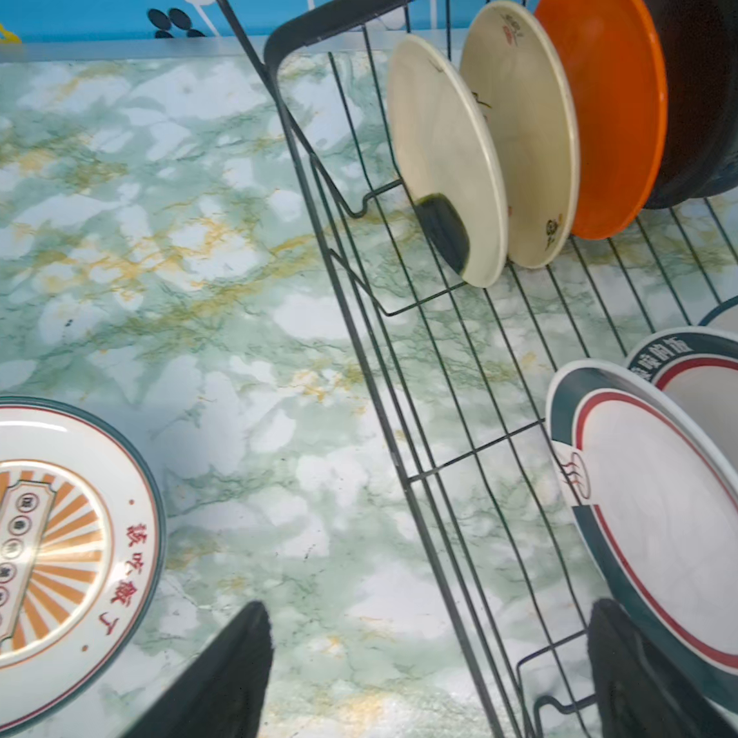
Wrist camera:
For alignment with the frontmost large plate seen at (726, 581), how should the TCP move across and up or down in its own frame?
right 5.8 in; down 3.5 in

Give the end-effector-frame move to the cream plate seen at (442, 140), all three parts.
right 0.5 in; up 3.6 in; forward 10.2 in

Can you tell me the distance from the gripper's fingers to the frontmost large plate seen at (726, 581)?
around 7.6 in

